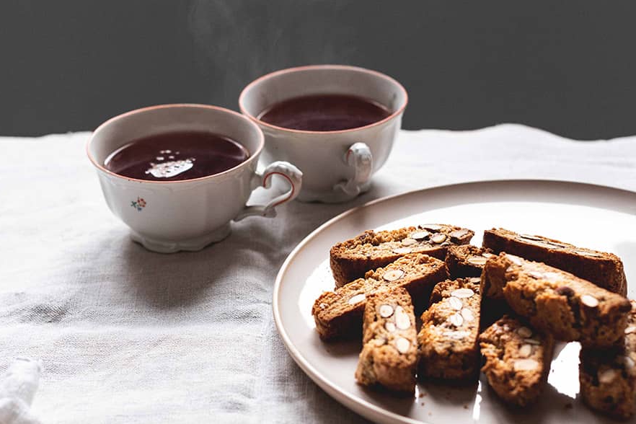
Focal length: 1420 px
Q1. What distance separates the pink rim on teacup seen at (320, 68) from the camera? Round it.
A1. About 88cm.

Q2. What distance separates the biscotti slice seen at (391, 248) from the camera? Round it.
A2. About 75cm.

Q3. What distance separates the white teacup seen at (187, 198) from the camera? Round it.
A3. About 79cm.

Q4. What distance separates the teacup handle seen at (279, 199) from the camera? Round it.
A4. About 82cm.

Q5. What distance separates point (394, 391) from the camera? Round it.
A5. About 67cm.

